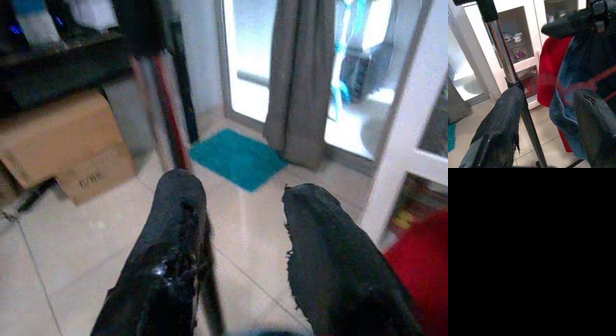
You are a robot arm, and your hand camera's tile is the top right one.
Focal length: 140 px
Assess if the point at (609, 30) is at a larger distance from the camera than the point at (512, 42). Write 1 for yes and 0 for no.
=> 0
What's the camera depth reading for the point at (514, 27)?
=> Depth: 91.3 centimetres.
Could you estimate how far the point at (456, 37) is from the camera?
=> 113.0 centimetres.
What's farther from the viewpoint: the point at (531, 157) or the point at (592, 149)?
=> The point at (531, 157) is more distant.
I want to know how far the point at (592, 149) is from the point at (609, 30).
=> It's about 16.2 centimetres.
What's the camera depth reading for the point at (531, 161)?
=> 90.9 centimetres or so.
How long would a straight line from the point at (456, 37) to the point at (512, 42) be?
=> Roughly 49.5 centimetres in a straight line.
